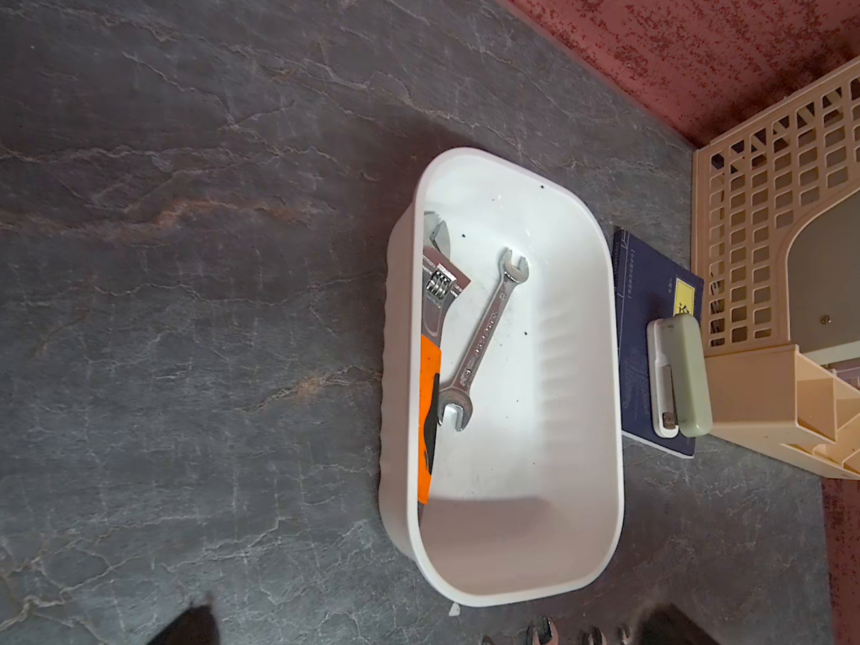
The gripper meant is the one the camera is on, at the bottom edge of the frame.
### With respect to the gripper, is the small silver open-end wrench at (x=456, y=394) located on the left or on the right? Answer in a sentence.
To center on the small silver open-end wrench at (x=456, y=394), the arm must translate right.

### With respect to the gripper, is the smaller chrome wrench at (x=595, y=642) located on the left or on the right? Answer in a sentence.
To center on the smaller chrome wrench at (x=595, y=642), the arm must translate right.

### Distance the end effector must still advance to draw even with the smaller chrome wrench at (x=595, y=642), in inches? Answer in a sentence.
Along where the gripper points, the separation between its tips and the smaller chrome wrench at (x=595, y=642) is 6.5 in.

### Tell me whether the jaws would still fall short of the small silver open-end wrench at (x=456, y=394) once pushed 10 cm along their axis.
yes

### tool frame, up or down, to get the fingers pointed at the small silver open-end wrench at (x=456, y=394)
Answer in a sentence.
For pointing at the small silver open-end wrench at (x=456, y=394), the required vertical shift in the tool frame is down.

